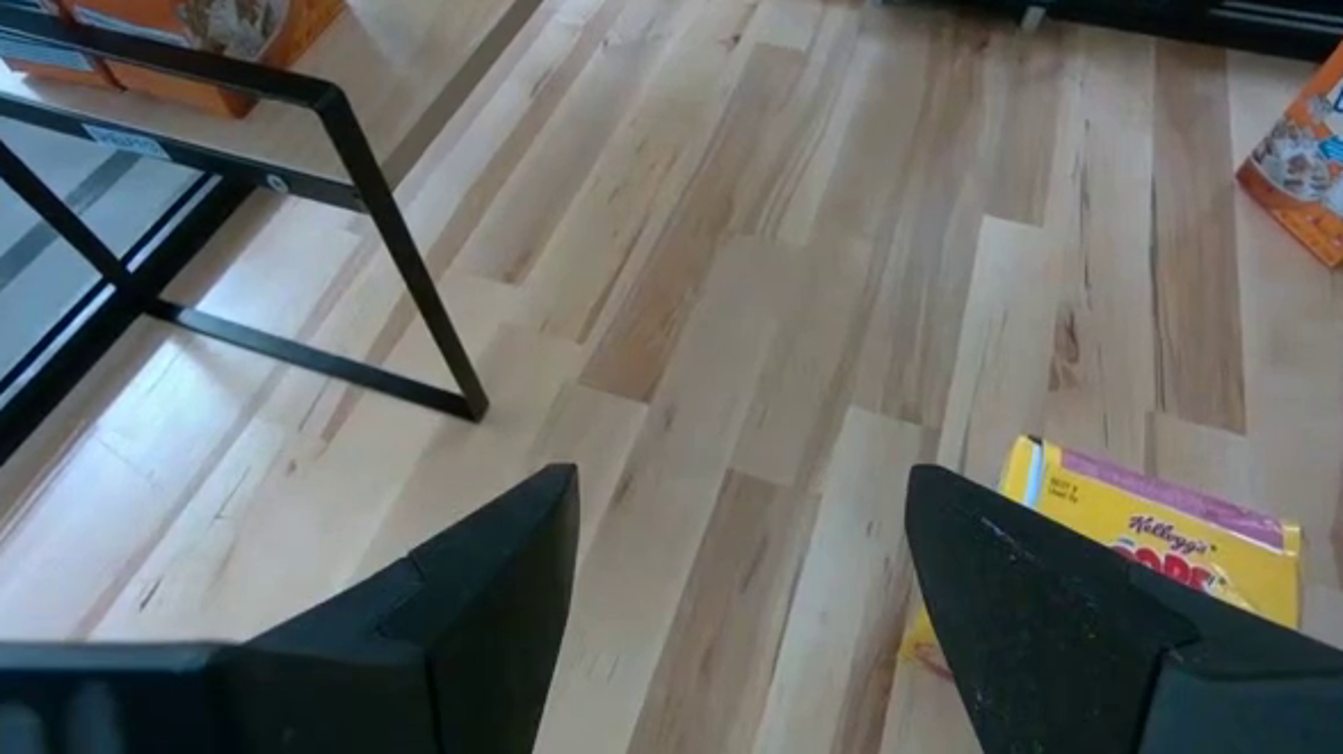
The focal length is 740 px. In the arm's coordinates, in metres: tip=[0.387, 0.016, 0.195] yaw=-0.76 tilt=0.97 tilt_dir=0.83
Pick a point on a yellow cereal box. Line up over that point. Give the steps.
Yellow cereal box: pixel (1225, 549)
Where the gripper would land: (730, 739)
Error right in the picture ≈ 0.122 m
Error up in the picture ≈ 0.022 m
Picture right, in the arm's axes = (cos(yaw), sin(yaw)) = (cos(-0.76), sin(-0.76)) = (0.725, -0.689)
Picture up, in the arm's axes = (-sin(yaw), cos(yaw)) = (0.689, 0.725)
Move = error right · picture right + error up · picture up = 0.122 · (0.725, -0.689) + 0.022 · (0.689, 0.725) = (0.104, -0.068) m
Goal = tip + move = (0.387, 0.016) + (0.104, -0.068) = (0.491, -0.052) m
Length of the move = √(0.104² + (-0.068)²) = 0.124 m
Already lined up (within 0.02 m)? 0.124 ≥ 0.02, so no
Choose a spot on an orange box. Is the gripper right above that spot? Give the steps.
Orange box: pixel (1328, 170)
Where the gripper would land: (730, 739)
Error right in the picture ≈ 0.314 m
Error up in the picture ≈ 0.253 m
Picture right, in the arm's axes = (cos(yaw), sin(yaw)) = (cos(-0.76), sin(-0.76)) = (0.725, -0.689)
Picture up, in the arm's axes = (-sin(yaw), cos(yaw)) = (0.689, 0.725)
Move = error right · picture right + error up · picture up = 0.314 · (0.725, -0.689) + 0.253 · (0.689, 0.725) = (0.402, -0.033) m
Goal = tip + move = (0.387, 0.016) + (0.402, -0.033) = (0.789, -0.017) m
Length of the move = √(0.402² + (-0.033)²) = 0.403 m
Lined up (within 0.02 m)? 0.403 ≥ 0.02, so no
